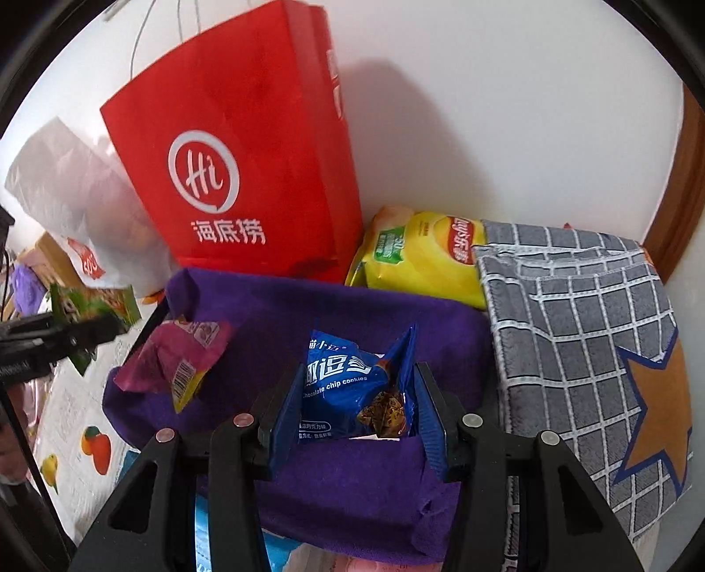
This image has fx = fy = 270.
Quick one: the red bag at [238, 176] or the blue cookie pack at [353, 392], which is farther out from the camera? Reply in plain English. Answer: It would be the red bag.
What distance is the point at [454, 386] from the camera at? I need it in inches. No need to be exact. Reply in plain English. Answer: The depth is 7 inches.
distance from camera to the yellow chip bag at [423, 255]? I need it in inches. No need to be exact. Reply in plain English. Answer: It's about 10 inches away.
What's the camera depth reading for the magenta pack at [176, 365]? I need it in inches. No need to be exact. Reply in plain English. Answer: Close to 7 inches.
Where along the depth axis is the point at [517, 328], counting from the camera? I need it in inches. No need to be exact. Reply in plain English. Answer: It's 7 inches away.
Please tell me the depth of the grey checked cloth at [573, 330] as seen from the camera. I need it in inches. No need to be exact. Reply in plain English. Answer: It's about 8 inches away.
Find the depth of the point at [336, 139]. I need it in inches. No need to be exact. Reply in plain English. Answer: Its depth is about 8 inches.
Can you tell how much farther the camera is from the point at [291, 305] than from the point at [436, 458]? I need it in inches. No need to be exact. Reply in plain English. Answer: About 8 inches.
